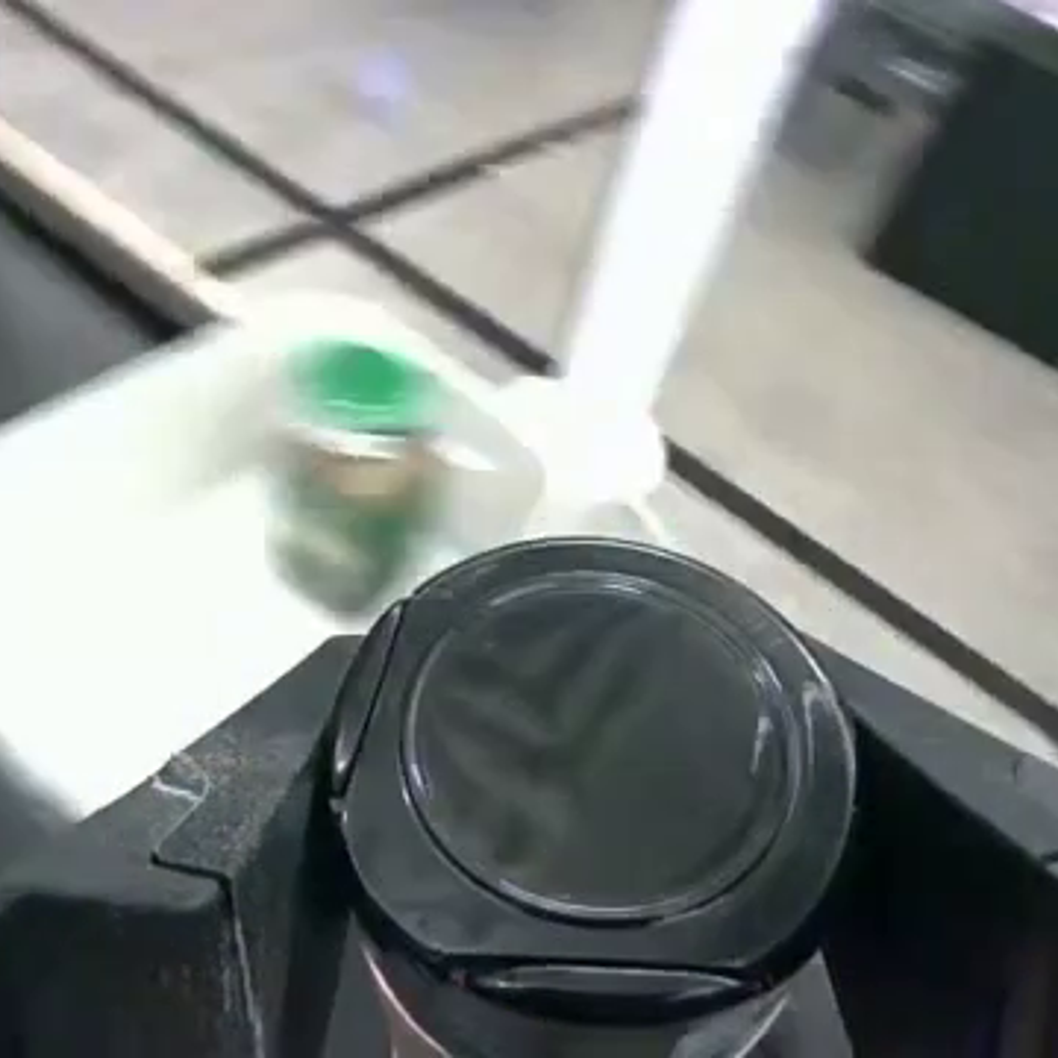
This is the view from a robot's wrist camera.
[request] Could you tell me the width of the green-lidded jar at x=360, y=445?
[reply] 52 millimetres
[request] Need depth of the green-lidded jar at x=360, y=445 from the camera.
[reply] 298 millimetres
